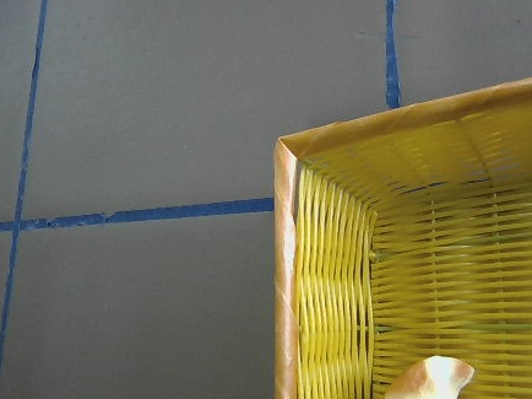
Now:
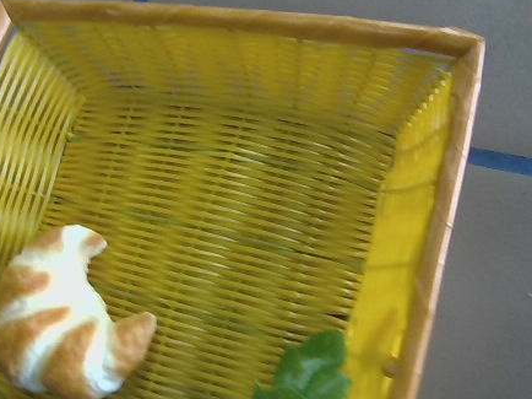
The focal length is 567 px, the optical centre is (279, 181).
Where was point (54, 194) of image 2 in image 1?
[377, 323]
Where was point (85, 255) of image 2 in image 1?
[456, 389]
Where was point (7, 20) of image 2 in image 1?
[294, 159]
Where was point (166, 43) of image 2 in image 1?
[473, 132]
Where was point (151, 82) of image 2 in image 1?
[449, 177]
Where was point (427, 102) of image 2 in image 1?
out of view
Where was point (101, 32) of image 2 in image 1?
[394, 142]
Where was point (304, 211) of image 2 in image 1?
out of view
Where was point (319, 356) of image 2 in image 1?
out of view
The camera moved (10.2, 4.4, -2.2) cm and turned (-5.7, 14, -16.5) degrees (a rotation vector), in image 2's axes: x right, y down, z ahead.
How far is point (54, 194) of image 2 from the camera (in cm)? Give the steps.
In image 1: (377, 323)
Lens distortion: small
With the camera's turn undone = (377, 323) rotated by (5.7, -14, 16.5) degrees = (203, 266)
Disparity in x = 203 - 54 = 149 px
Pixels from centre = 203 - 279 = -76 px
Depth = (focal length * move right - pixels from centre * move ahead) / disparity = (567 * 10.2 - (-76) * (-2.2)) / 149 = (5783.4 - 167.2) / 149 = 5616.2 / 149 = 37.7 cm
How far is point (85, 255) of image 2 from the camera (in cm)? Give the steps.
In image 1: (456, 389)
Lens distortion: small
With the camera's turn undone = (456, 389) rotated by (5.7, -14, 16.5) degrees = (257, 342)
Disparity in x = 257 - 85 = 172 px
Pixels from centre = 257 - 279 = -22 px
Depth = (focal length * move right - pixels from centre * move ahead) / disparity = (567 * 10.2 - (-22) * (-2.2)) / 172 = (5783.4 - 48.4) / 172 = 5735 / 172 = 33.3 cm
